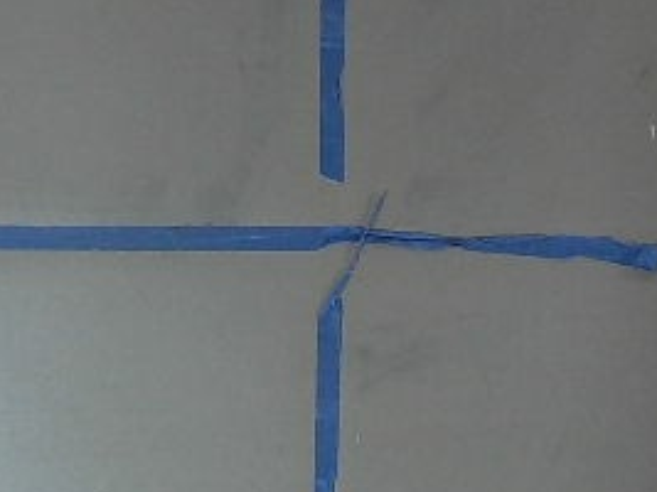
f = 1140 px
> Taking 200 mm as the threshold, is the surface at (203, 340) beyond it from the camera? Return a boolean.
True
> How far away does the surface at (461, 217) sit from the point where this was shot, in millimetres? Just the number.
471
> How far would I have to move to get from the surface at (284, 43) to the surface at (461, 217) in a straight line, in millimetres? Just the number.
99
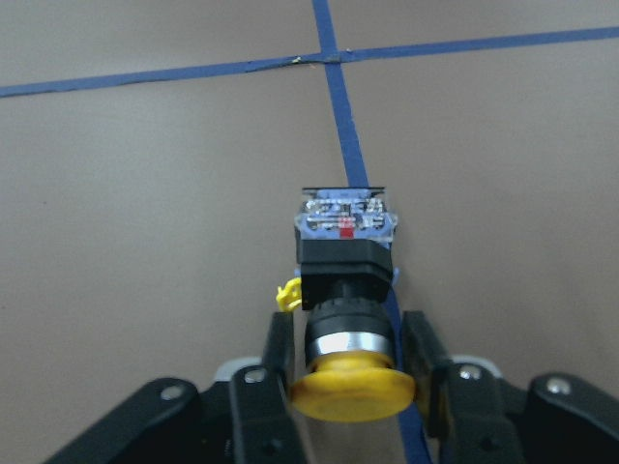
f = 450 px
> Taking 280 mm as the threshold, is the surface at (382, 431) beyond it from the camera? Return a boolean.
False
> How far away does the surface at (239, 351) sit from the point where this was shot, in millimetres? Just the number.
183
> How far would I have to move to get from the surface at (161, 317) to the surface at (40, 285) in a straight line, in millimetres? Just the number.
58
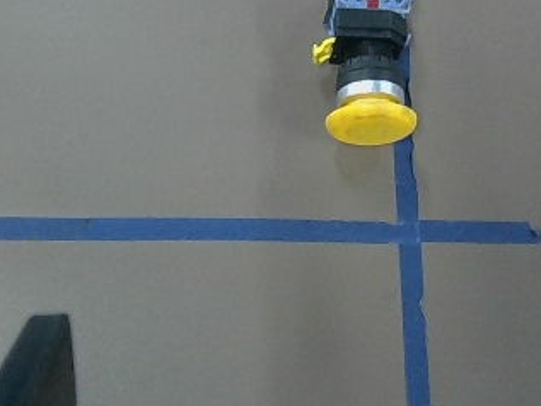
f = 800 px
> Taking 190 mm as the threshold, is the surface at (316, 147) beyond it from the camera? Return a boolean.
True
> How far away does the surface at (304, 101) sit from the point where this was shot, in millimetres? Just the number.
362
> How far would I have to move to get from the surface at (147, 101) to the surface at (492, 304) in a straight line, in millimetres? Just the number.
174
